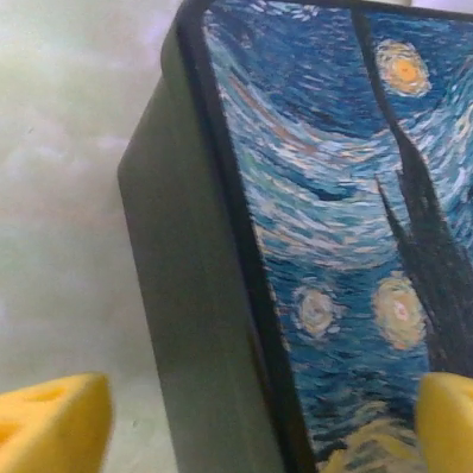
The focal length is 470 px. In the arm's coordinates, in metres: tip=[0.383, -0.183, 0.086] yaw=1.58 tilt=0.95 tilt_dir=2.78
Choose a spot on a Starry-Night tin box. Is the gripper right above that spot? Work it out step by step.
Starry-Night tin box: pixel (377, 194)
Going straight down, the gripper lands at: (262, 366)
Gap right in the picture ≈ 0.021 m
Gap up in the picture ≈ 0.038 m
Picture right, in the arm's axes = (cos(yaw), sin(yaw)) = (cos(1.58), sin(1.58)) = (-0.009, 1.000)
Picture up, in the arm's axes = (-sin(yaw), cos(yaw)) = (-1.000, -0.009)
Move = gap right × picture right + gap up × picture up = 0.021 × (-0.009, 1.000) + 0.038 × (-1.000, -0.009) = (-0.038, 0.021) m
New position = tip + move = (0.383, -0.183) + (-0.038, 0.021) = (0.345, -0.162) m
Length of the move = √((-0.038)² + 0.021²) = 0.043 m
Lined up (within 0.02 m)? 0.043 ≥ 0.02, so no
